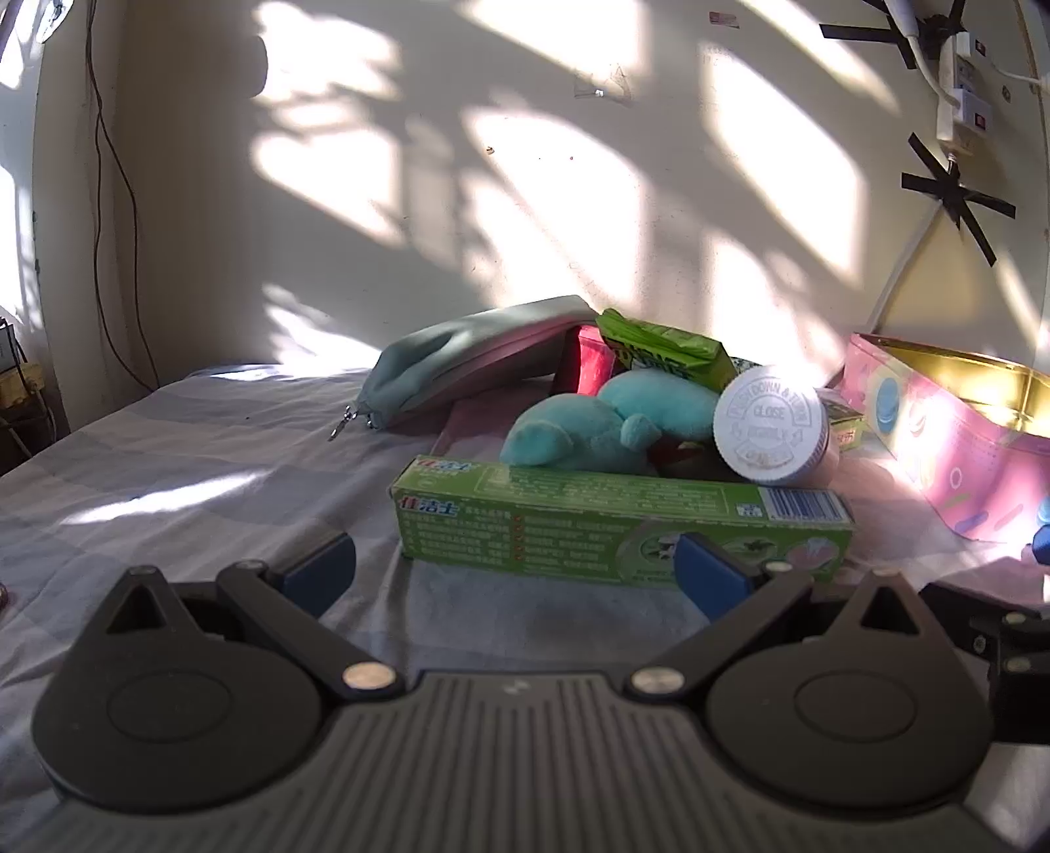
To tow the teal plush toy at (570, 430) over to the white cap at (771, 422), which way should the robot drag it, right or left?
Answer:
right
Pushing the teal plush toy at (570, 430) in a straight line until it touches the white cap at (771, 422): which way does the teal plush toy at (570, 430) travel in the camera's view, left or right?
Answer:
right
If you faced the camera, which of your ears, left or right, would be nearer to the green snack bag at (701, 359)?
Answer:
left
